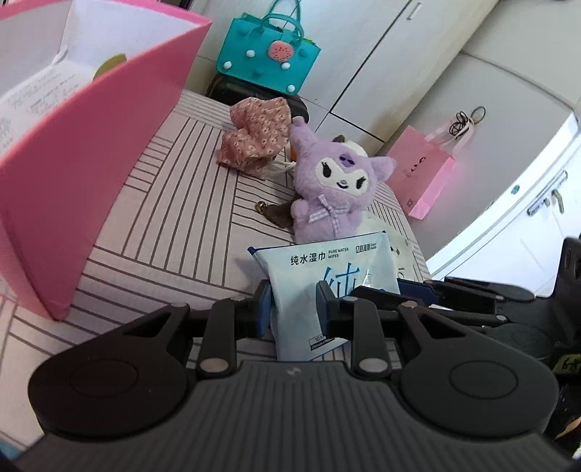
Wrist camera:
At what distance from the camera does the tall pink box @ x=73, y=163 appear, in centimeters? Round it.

8 centimeters

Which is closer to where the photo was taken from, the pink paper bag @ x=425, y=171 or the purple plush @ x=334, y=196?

the purple plush

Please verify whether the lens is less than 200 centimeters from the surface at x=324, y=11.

yes

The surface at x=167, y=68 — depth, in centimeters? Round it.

16 centimeters

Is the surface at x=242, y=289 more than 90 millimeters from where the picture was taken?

yes

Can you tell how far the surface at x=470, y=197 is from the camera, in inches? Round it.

29 inches

